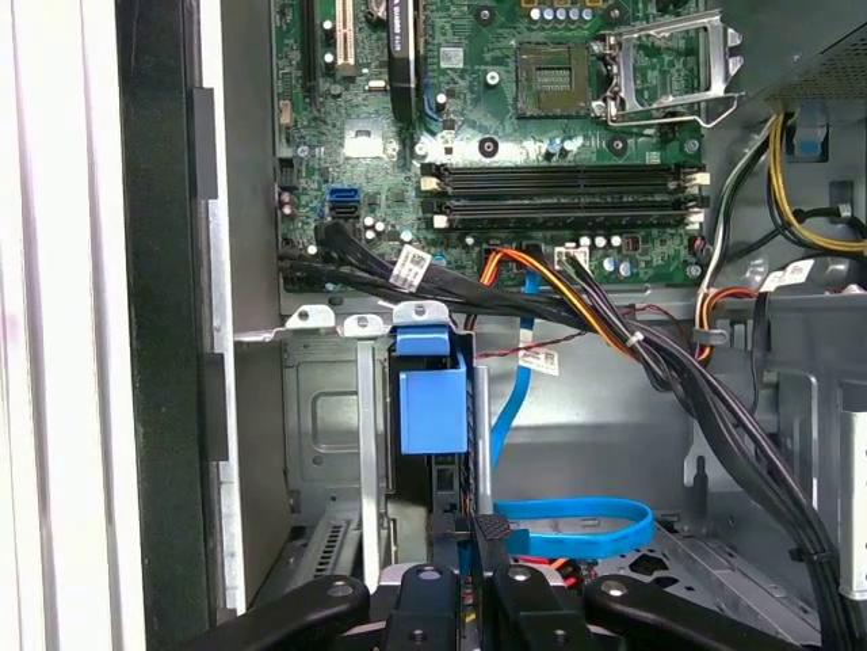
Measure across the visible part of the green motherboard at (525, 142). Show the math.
Physical size ≈ 24.2 cm
Edge pixels: (278, 142), (701, 142)
Size in the image = 701 − 278 = 423 px
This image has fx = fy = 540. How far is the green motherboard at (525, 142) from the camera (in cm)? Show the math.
Depth = focal length × physical size ÷ size in the image = 540 × 24.2 ÷ 423 = 30.9 cm
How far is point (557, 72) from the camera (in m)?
0.31
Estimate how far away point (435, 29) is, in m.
0.30
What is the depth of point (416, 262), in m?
0.23
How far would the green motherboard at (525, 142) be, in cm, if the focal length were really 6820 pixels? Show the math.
Depth = focal length × physical size ÷ size in the image = 6820 × 24.2 ÷ 423 = 390.2 cm
